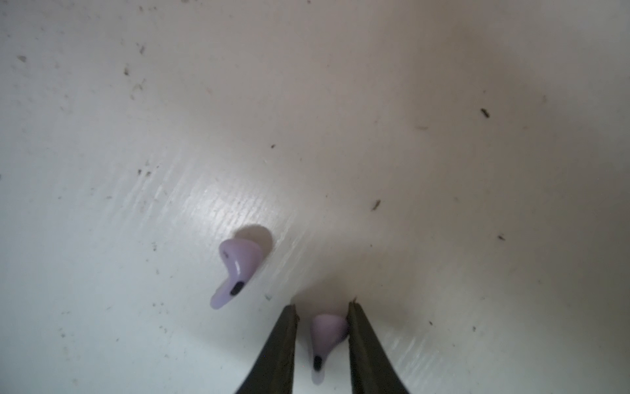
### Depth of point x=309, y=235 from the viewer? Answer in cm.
9.2 centimetres

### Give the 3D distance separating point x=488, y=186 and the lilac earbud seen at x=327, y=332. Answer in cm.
8.8 centimetres

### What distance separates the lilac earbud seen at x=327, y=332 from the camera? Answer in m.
0.094 metres

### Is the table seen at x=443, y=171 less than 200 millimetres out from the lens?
Yep

